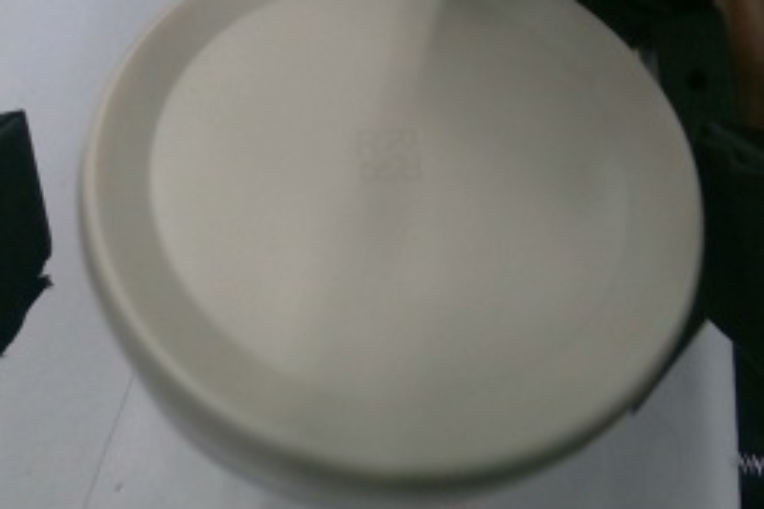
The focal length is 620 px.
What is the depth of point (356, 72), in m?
0.085
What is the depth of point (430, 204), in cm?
7.8
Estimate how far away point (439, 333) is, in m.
0.073
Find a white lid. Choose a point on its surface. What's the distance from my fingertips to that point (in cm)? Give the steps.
Where the fingertips would meet: at (345, 167), depth ≈ 10.8 cm
White lid: at (390, 201), depth ≈ 7.8 cm
Forward = object depth - fingertip depth = 7.8 - 10.8 = -3.0 cm
Right of the fingertips ≈ 0.4 cm
Down from the fingertips ≈ 0.5 cm
Total distance = √(forward² + right² + down²) = √((-3.0)² + 0.4² + 0.5²) = 3.1 cm
